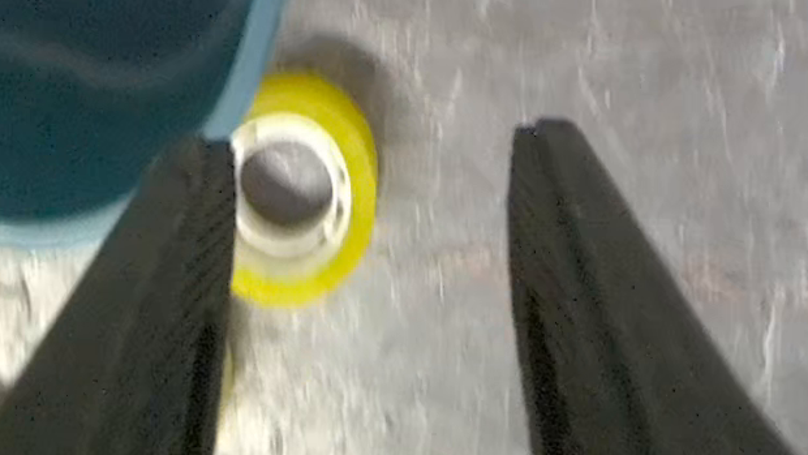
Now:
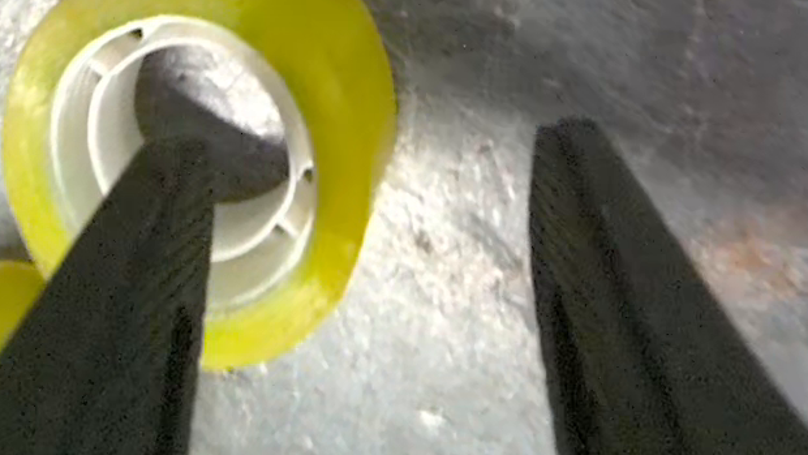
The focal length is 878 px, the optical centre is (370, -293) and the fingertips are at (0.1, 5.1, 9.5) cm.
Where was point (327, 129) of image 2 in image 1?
[357, 180]
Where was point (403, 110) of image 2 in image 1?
[383, 174]
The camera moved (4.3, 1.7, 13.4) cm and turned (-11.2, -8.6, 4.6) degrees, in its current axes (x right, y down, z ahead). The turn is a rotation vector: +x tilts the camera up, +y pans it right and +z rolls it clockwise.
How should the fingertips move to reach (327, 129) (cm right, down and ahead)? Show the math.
In image 1: (357, 180)
Lens distortion: small
Without the rotation = (357, 180) rotated by (11.2, 8.6, -4.6) degrees = (515, -24)
Shift in x = 515 − 327 = 188 px
Pixels from centre = 515 − 370 = 145 px
Depth = (focal length × move right − pixels from centre × move ahead) / shift = (878 × 4.3 − 145 × 13.4) / 188 = (3775.4 − 1943) / 188 = 1832.4 / 188 = 9.7 cm
Right of the camera ≈ -0.5 cm
Down from the camera ≈ 4.4 cm
From the fingertips = (right, down, depth) − fingertips = (-0.5, 4.4, 9.7) − (0.1, 5.1, 9.5) = (-0.6, -0.7, 0.2) cm
Would closing now pinch that exact spot? maybe
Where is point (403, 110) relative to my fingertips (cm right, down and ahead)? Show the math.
In image 1: (383, 174)
Lens distortion: small, but non-square pixels can throw off triangulation
Estimated depth ≈ 12.0 cm
Right of the camera ≈ 0.4 cm
Down from the camera ≈ 5.1 cm
From the fingertips = (right, down, depth) − fingertips = (0.4, 5.1, 12.0) − (0.1, 5.1, 9.5) = (0.3, 0.0, 2.5) cm
Would closing now pinch that exact spot? no
